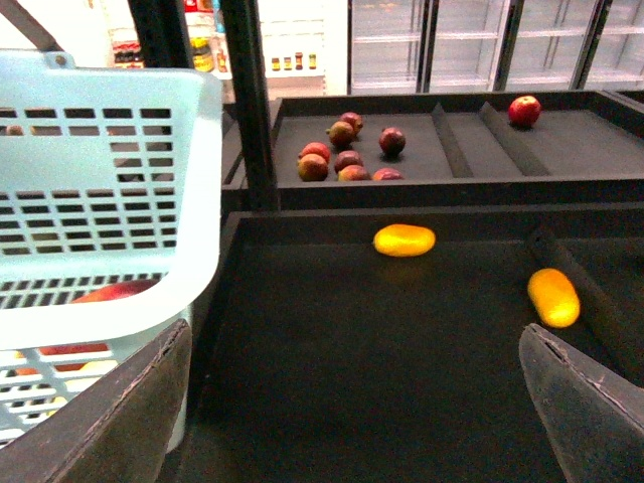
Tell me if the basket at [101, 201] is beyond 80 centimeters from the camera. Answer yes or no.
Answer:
No.
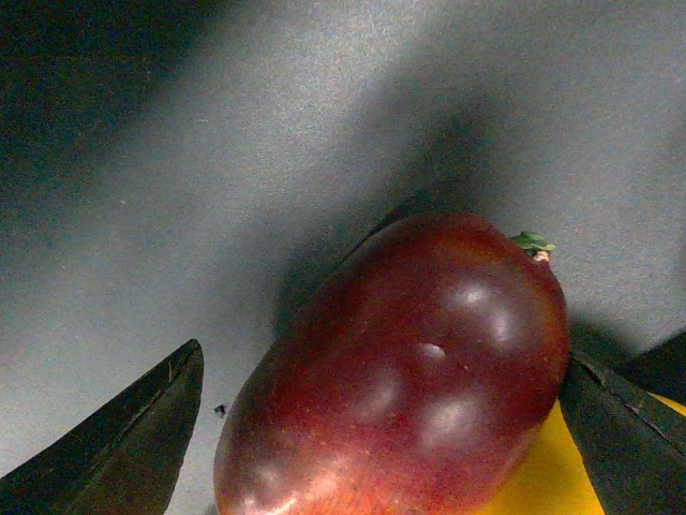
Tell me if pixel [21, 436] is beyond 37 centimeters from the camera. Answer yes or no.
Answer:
No.
